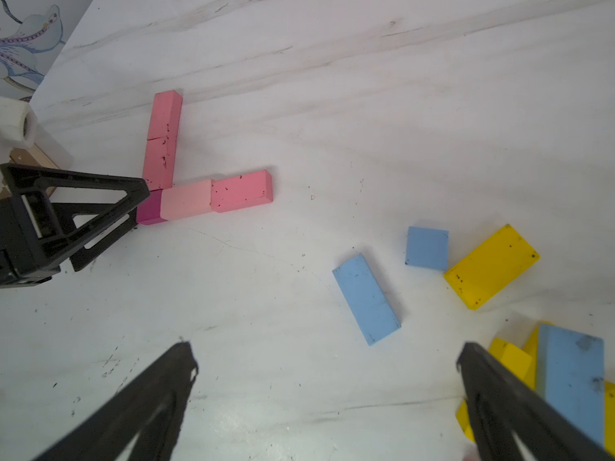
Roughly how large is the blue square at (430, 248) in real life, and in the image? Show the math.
Physical size: about 3.1 cm
Edges: (407, 246), (447, 251)
Size in pixels = sqrt((447 - 407)^2 + (251 - 246)^2) = 40 px
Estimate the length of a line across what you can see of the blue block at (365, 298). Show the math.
Physical size: about 2.9 cm
Edges: (350, 307), (382, 290)
Size in pixels = sqrt((382 - 350)^2 + (307 - 290)^2) = 36 px
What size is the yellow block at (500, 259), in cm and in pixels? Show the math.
Physical size: about 6.2 cm
Edges: (457, 294), (524, 240)
Size in pixels = sqrt((524 - 457)^2 + (294 - 240)^2) = 86 px
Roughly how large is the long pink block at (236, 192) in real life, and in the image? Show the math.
Physical size: about 6.4 cm
Edges: (211, 198), (271, 185)
Size in pixels = sqrt((271 - 211)^2 + (198 - 185)^2) = 61 px
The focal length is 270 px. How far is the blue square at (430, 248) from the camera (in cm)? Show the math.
Depth = focal length * physical size / size in pixels = 270 * 3.1 / 40 = 20.9 cm
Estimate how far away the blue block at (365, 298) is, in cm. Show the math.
Depth = focal length * physical size / size in pixels = 270 * 2.9 / 36 = 21.8 cm
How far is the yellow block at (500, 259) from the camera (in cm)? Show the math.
Depth = focal length * physical size / size in pixels = 270 * 6.2 / 86 = 19.5 cm
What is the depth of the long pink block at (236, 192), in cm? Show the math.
Depth = focal length * physical size / size in pixels = 270 * 6.4 / 61 = 28.3 cm
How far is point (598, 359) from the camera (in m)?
0.164
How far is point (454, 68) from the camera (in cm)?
27.2
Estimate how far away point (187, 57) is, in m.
0.363
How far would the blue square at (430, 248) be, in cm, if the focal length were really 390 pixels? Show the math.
Depth = focal length * physical size / size in pixels = 390 * 3.1 / 40 = 30.2 cm
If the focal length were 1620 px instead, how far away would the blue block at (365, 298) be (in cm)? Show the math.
Depth = focal length * physical size / size in pixels = 1620 * 2.9 / 36 = 130.5 cm
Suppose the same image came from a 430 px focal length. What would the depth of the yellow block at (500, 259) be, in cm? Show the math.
Depth = focal length * physical size / size in pixels = 430 * 6.2 / 86 = 31.0 cm
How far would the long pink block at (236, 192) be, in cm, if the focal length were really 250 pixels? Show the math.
Depth = focal length * physical size / size in pixels = 250 * 6.4 / 61 = 26.2 cm
